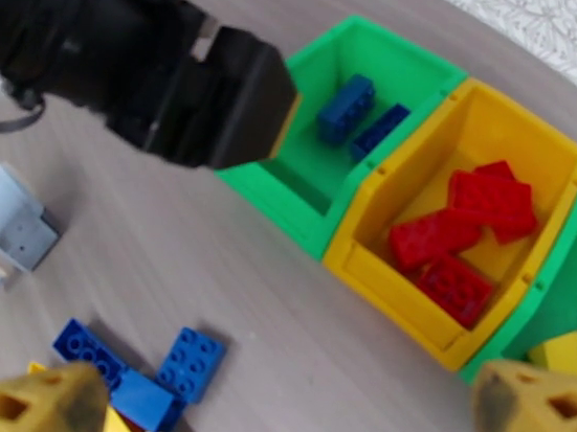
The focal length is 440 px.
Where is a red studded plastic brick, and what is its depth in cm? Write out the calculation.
Position in the image: (418, 240)
Edge pixels: (427, 214), (440, 253)
Size in pixels = sqrt((440 - 427)^2 + (253 - 214)^2) = 41 px
Real size ≈ 3.0 cm
Distance from the camera = focal length * real size / size in pixels = 440 * 3.0 / 41 = 32.2 cm
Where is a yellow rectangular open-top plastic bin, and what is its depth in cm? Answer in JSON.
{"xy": [479, 127], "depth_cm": 33.6}
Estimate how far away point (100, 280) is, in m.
0.333
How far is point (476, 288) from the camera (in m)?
0.282
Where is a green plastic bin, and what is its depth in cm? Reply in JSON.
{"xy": [287, 190], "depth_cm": 31.4}
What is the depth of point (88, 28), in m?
0.141
